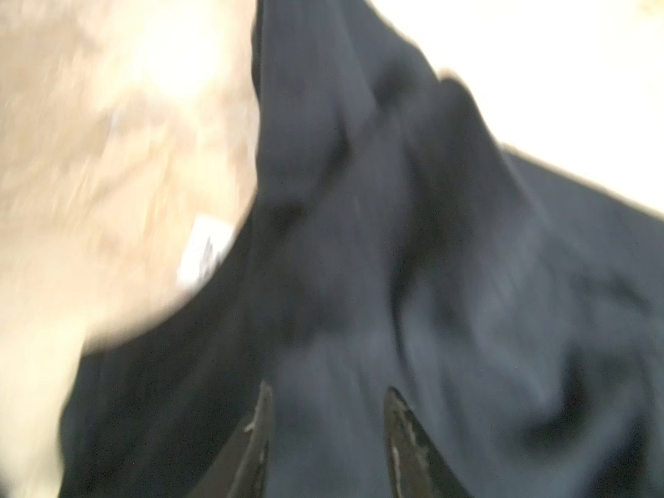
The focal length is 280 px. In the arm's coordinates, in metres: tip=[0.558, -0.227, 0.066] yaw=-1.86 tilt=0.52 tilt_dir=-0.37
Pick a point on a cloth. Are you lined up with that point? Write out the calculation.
Cloth: pixel (557, 317)
Where the gripper would land: (323, 356)
Offset right in the image ≈ 0.117 m
Offset up in the image ≈ 0.018 m
Image right, in the arm's axes = (cos(yaw), sin(yaw)) = (cos(-1.86), sin(-1.86)) = (-0.285, -0.958)
Image up, in the arm's axes = (-sin(yaw), cos(yaw)) = (0.958, -0.285)
Move = offset right * image right + offset up * image up = 0.117 * (-0.285, -0.958) + 0.018 * (0.958, -0.285) = (-0.016, -0.117) m
Target = tip + move = (0.558, -0.227) + (-0.016, -0.117) = (0.542, -0.344) m
Length of the move = sqrt((-0.016)^2 + (-0.117)^2) = 0.118 m
Lined up (within 0.02 m)? 0.118 >= 0.02, so no
